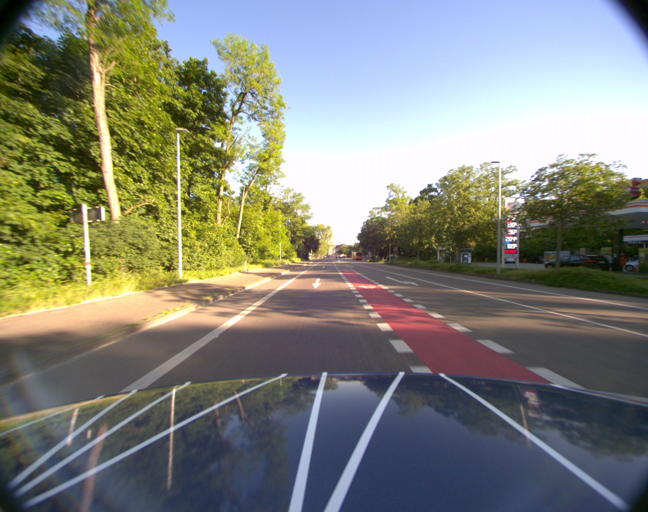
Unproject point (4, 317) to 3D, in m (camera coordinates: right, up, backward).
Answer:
(-7.75, -1.41, -5.49)

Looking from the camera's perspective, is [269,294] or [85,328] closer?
[85,328]

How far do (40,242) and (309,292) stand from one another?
9.61 m

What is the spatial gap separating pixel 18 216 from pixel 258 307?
7714 millimetres

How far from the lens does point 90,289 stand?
784 centimetres

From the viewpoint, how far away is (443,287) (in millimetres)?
11617

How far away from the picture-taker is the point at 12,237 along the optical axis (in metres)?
7.07

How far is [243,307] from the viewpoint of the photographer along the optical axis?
7.90m

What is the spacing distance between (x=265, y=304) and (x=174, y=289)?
582 centimetres

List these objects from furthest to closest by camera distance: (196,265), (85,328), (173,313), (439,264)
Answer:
(439,264)
(196,265)
(173,313)
(85,328)

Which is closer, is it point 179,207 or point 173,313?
point 173,313

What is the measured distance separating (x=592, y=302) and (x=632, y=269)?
25.7 m

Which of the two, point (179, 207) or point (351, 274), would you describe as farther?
point (351, 274)

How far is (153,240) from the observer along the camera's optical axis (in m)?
11.4

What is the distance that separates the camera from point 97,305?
7.34 meters

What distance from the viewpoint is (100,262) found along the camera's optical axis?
9.60 meters

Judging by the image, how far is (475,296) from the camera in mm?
9049

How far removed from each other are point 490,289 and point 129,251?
17154 mm

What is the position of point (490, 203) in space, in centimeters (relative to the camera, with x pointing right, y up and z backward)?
(1477, 496, -2039)

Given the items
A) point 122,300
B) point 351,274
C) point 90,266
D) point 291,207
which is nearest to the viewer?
point 122,300

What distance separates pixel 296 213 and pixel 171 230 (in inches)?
2085

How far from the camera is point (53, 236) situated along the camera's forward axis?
775 centimetres

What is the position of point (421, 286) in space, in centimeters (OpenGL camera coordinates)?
(508, -145, -1200)
